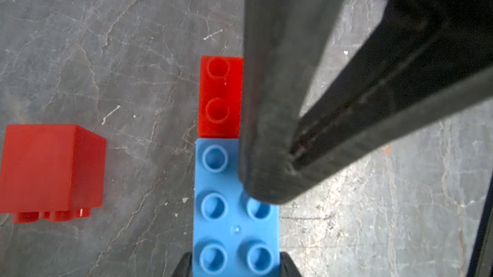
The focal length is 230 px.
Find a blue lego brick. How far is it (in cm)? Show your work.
Location: (236, 245)
Endpoints: (193, 234), (278, 234)
Span in pixels = 278 − 193 = 85 px
Physical span ≈ 3.0 cm
Distance from the camera = focal length × physical span / span in pixels = 230 × 3.0 / 85 = 8.1 cm
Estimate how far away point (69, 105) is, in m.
0.141
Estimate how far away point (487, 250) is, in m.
0.156
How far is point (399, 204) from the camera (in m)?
0.149
